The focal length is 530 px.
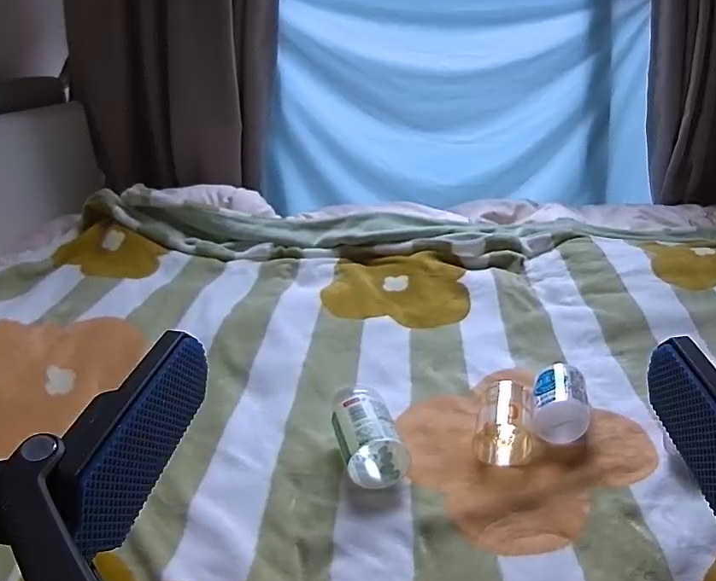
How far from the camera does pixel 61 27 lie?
116.2cm

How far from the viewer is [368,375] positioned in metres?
0.671

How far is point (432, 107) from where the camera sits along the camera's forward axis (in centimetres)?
130.7

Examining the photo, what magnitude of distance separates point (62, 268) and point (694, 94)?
1.419 meters

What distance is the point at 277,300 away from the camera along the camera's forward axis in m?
0.832

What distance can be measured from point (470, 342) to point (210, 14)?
36.08 inches

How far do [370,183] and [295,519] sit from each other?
1.075 metres

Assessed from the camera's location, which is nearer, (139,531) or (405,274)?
(139,531)

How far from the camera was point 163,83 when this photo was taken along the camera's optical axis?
1.151 metres

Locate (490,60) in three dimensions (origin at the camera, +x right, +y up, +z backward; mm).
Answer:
(338, 596, -1245)

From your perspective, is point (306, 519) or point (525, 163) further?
point (525, 163)

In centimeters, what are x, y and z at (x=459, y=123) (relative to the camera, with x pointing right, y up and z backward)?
(26.4, 43.8, -131.7)

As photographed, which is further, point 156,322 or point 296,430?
point 156,322

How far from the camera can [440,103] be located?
130.2 cm

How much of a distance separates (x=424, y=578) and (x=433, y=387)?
0.284 metres

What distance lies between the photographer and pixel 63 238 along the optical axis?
0.908 meters

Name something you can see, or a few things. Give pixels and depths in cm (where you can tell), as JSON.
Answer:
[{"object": "clear green-labelled cup", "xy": [371, 437]}, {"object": "blue-labelled cup", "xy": [559, 403], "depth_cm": 50.5}, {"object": "flowered blanket", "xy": [294, 347], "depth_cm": 72.5}, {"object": "amber cup", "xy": [503, 424], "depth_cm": 51.2}]

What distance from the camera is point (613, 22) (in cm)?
116.1
